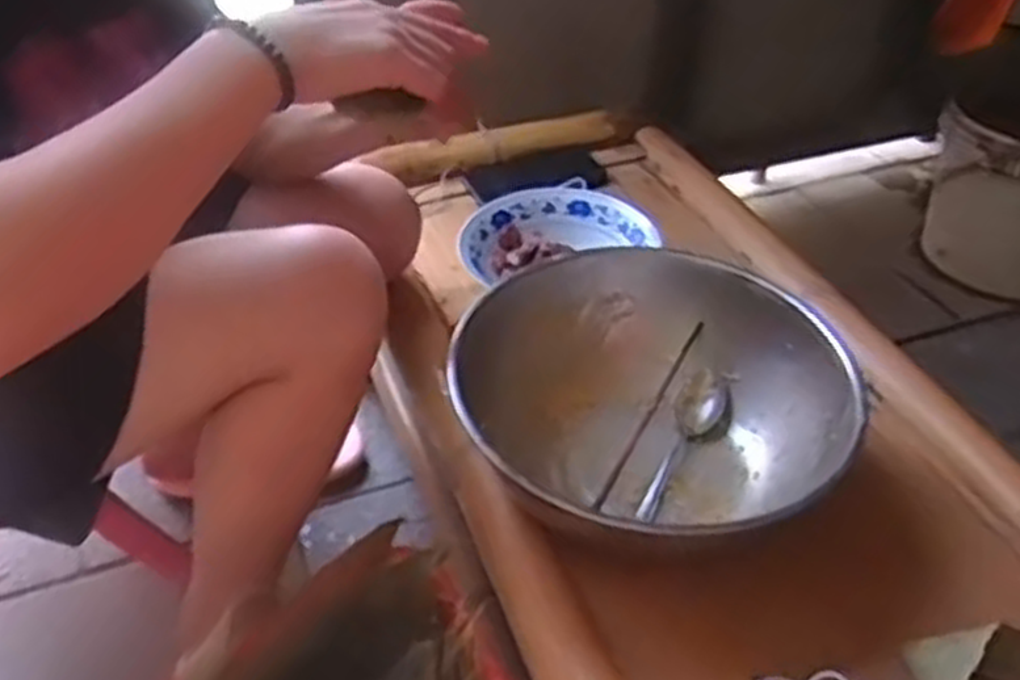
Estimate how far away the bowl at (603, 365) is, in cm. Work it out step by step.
Edge pixels: (449, 399), (868, 399)
Real span ≈ 33.4 cm
Span in pixels = 868 - 449 = 419 px
Focal length ≈ 1000 px
Distance from the camera = focal length × real span / span in pixels = 1000 × 33.4 / 419 = 79.7 cm
